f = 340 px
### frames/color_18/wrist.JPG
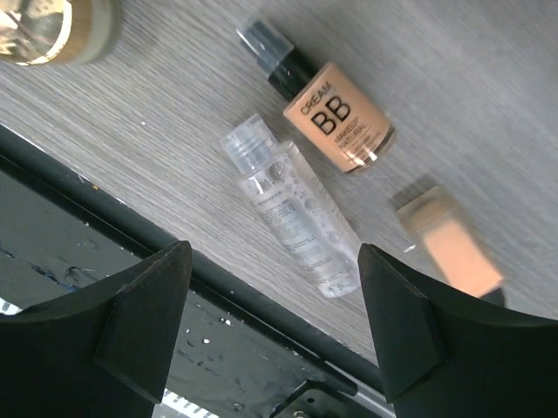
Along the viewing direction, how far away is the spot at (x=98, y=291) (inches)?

around 3.4 inches

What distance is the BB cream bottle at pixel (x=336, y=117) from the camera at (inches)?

around 6.6 inches

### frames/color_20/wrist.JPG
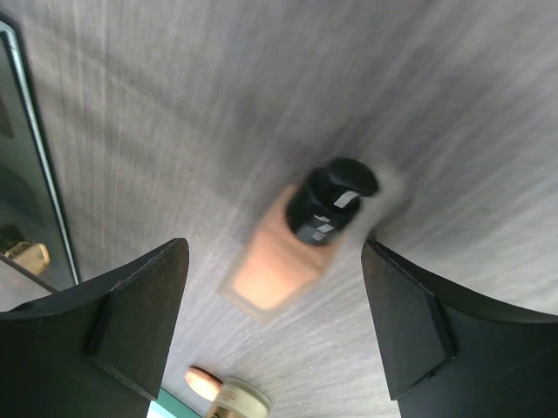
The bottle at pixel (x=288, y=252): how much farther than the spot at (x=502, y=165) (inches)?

around 1.1 inches

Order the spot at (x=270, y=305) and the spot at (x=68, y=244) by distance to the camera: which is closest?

the spot at (x=270, y=305)

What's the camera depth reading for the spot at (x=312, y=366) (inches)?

around 9.8 inches

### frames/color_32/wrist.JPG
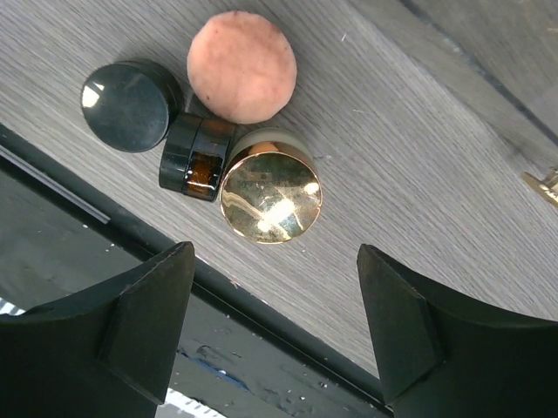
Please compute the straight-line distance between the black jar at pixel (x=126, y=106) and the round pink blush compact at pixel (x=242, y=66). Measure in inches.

around 2.5 inches

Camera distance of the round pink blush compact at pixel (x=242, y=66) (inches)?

around 7.2 inches

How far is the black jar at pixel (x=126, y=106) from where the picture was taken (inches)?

around 6.8 inches

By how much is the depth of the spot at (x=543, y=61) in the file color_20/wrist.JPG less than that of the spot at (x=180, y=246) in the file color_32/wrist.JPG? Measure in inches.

1.9 inches

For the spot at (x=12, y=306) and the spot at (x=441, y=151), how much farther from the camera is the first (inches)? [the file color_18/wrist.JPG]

around 2.7 inches

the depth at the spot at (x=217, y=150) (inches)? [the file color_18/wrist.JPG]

around 8.4 inches

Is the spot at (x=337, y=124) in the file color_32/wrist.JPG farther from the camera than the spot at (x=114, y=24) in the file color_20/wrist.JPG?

yes

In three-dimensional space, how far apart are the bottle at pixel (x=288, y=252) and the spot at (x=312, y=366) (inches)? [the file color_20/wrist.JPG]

around 6.0 inches

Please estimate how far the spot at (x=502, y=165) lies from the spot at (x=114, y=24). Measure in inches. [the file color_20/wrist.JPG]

around 6.0 inches

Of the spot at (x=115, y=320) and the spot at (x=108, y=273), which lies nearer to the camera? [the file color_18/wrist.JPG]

the spot at (x=115, y=320)

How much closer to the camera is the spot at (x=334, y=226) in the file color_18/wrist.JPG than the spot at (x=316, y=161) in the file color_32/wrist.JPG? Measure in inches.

1.2 inches

